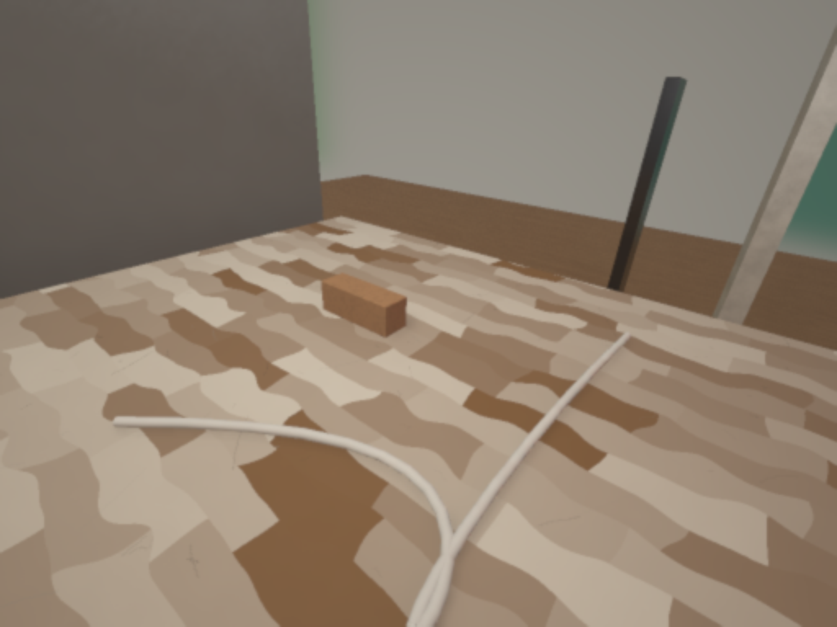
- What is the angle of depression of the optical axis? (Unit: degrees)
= 28
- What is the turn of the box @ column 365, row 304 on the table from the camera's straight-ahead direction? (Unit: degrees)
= 54
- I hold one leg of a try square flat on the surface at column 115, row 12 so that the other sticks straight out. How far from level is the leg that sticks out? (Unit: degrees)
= 0
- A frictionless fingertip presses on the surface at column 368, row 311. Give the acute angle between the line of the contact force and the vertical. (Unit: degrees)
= 89
